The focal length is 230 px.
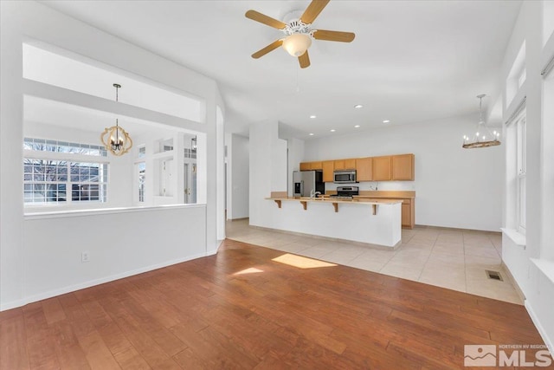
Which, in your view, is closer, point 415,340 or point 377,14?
point 415,340

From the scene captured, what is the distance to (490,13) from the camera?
2.42 m

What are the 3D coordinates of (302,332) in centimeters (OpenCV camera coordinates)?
(21, 123, 189)

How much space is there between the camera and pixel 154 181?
7379mm

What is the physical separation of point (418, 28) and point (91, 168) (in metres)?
9.18

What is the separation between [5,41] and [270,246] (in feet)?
14.4

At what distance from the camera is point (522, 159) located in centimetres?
286

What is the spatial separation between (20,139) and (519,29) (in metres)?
5.38

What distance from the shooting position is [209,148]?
4.00 meters

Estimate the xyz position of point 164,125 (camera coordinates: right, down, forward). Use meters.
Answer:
(-1.71, -0.90, 3.41)

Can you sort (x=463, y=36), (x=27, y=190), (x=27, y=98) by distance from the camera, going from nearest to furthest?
1. (x=27, y=98)
2. (x=463, y=36)
3. (x=27, y=190)

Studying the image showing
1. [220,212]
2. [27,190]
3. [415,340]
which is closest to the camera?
[415,340]

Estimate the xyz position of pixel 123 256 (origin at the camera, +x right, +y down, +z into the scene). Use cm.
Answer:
(-206, 96, 303)

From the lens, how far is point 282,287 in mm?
2740

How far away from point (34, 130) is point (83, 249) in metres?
5.98

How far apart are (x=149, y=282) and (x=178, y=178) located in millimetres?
3996

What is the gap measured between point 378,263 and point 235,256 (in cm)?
236

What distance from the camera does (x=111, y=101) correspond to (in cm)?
286

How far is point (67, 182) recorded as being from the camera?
6.81 metres

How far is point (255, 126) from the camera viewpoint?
6.63m

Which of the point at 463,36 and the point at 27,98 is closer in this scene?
the point at 27,98

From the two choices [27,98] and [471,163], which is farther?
[471,163]

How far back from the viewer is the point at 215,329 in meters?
1.93
